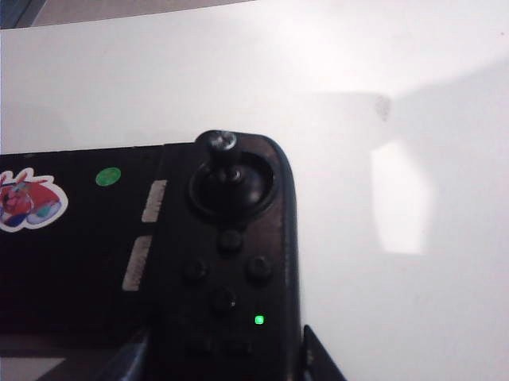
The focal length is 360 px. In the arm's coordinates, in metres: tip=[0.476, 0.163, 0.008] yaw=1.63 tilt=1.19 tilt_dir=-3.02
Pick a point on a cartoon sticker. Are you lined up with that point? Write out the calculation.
Cartoon sticker: at (33, 202)
Spot straight below the gripper: (225, 329)
Offset right in the image ≈ -0.082 m
Offset up in the image ≈ 0.051 m
Image right, in the arm's axes = (cos(yaw), sin(yaw)) = (cos(1.63), sin(1.63)) = (-0.059, 0.998)
Image up, in the arm's axes = (-sin(yaw), cos(yaw)) = (-0.998, -0.059)
Move = offset right × image right + offset up × image up = -0.082 × (-0.059, 0.998) + 0.051 × (-0.998, -0.059) = (-0.046, -0.085) m
Target = tip + move = (0.476, 0.163) + (-0.046, -0.085) = (0.430, 0.078) m
Distance to move = √((-0.046)² + (-0.085)²) = 0.097 m
Lined up (within 0.02 m)? 0.097 ≥ 0.02, so no
